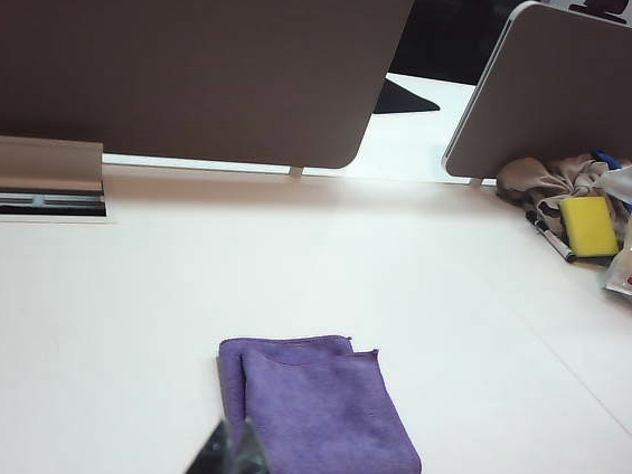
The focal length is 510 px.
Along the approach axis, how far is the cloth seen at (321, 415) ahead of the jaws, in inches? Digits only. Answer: 10.2
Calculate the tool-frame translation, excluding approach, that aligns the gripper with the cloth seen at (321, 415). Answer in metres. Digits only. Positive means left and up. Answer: (-0.041, -0.282)
